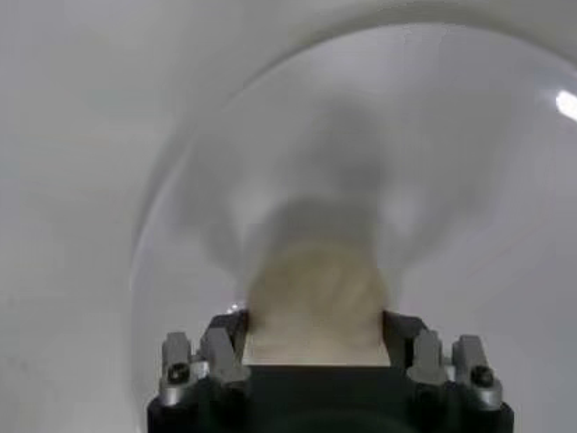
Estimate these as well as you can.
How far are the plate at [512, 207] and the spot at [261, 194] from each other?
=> I'd say 14.2 centimetres.
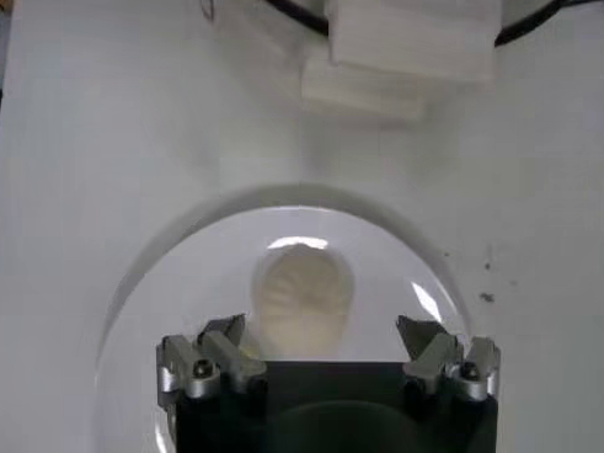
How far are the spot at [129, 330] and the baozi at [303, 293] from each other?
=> I'd say 14.3 centimetres.
